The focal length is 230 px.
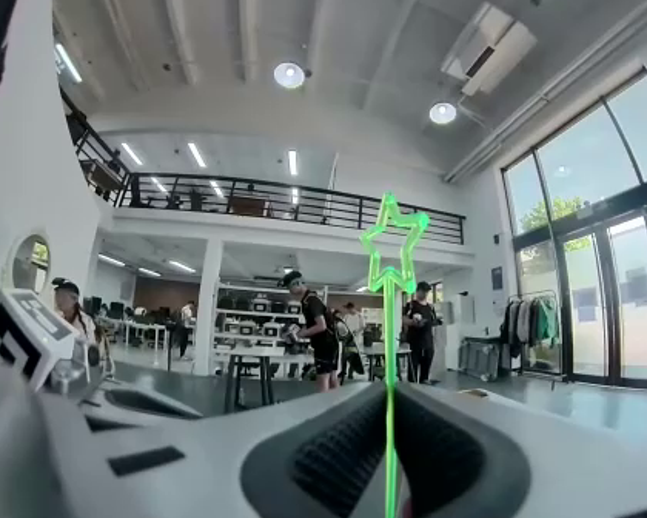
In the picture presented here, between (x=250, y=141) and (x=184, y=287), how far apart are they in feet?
18.566

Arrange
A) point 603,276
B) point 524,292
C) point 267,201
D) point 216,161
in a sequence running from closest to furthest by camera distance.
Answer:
point 603,276, point 524,292, point 267,201, point 216,161

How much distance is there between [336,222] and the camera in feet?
16.815

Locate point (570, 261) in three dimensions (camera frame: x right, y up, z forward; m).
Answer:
(4.045, 0.001, 2.481)

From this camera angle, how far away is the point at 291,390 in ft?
11.769

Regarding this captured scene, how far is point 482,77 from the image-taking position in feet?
9.863

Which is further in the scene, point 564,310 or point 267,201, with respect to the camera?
point 267,201

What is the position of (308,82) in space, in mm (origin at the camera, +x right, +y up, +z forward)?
(-574, 4294, 5107)

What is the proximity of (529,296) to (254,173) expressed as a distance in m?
8.890

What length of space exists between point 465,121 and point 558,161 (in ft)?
8.934

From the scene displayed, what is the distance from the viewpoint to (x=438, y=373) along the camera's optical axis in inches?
166.83

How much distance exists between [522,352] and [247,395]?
5.053 meters

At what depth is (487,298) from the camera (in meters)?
4.172

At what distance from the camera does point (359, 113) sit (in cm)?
557.3

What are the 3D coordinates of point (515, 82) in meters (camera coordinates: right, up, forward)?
(3.745, 3.915, 3.147)

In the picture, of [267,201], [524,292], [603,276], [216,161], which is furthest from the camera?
[216,161]

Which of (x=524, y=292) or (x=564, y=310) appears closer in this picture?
(x=564, y=310)

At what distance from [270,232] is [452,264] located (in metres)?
4.032

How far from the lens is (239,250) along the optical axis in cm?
569.6

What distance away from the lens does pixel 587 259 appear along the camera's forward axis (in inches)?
85.05

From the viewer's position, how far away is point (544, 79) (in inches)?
95.37

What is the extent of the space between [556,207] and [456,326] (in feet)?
11.053

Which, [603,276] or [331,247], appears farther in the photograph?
[331,247]
